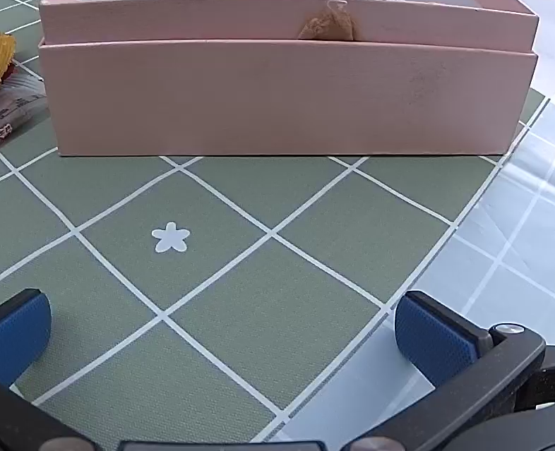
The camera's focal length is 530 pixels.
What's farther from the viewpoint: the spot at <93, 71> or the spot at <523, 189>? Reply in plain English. The spot at <523, 189>, I'd say.
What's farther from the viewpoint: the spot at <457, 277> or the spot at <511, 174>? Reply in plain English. The spot at <511, 174>, I'd say.
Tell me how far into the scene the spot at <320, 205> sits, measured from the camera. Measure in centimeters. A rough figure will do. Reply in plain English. Somewhere near 19 cm.
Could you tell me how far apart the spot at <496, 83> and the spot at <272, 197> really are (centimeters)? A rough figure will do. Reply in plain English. Just about 10 cm.
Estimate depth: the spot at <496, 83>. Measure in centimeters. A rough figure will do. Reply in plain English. Close to 20 cm.
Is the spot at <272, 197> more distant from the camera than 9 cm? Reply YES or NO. YES
